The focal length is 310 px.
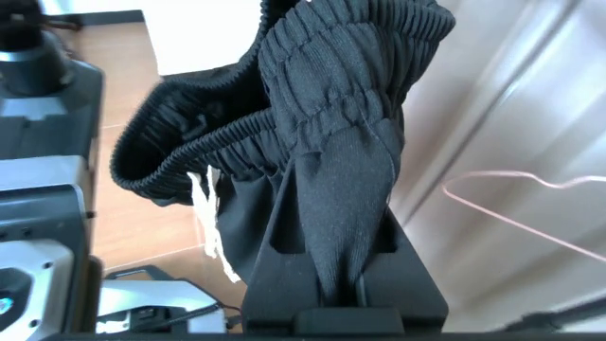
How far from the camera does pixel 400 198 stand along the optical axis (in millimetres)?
1203

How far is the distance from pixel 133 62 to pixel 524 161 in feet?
7.028

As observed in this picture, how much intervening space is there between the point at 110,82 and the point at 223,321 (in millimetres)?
1585

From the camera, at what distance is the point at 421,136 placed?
100.4 centimetres

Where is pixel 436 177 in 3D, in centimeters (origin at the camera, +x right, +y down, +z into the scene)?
(43.6, 1.7, 98.6)

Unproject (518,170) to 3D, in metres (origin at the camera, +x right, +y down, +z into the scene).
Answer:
(0.530, -0.003, 0.743)

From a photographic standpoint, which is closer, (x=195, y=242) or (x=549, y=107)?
(x=549, y=107)

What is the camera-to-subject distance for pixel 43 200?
0.396 meters

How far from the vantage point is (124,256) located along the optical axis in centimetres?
121.6

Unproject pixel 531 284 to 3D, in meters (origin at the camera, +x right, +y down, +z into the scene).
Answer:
(0.594, 0.290, 0.784)

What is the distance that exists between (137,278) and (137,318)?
0.123m

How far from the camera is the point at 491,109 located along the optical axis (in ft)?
2.433

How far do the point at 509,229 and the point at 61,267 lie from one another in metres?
0.942

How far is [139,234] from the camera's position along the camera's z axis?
127.6 centimetres

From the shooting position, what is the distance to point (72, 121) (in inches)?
18.79

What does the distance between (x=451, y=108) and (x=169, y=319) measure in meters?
1.024

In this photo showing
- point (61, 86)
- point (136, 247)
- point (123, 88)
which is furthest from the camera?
point (123, 88)

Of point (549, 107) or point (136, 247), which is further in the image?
point (136, 247)

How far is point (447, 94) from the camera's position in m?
0.855

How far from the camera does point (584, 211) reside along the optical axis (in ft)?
2.020

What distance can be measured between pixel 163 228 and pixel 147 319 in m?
0.461

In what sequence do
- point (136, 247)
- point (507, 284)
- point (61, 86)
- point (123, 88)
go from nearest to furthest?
point (61, 86) < point (507, 284) < point (136, 247) < point (123, 88)

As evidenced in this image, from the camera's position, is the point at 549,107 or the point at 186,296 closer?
the point at 549,107
